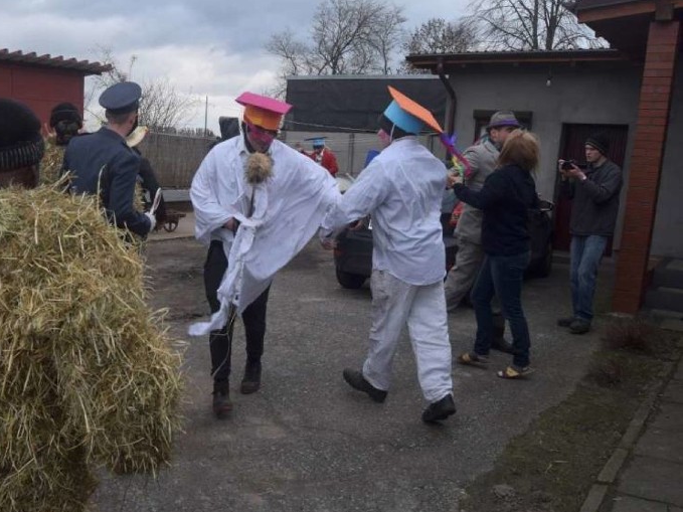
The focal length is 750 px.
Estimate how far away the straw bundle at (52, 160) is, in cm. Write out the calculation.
Opposite edges: (53, 138), (44, 183)
Real span ~ 38.4 cm
Apparent span = sqrt((53 - 44)**2 + (183 - 138)**2) = 46 px
Distance from the camera = focal length * real span / apparent span = 750 * 38.4 / 46 = 626.1 cm
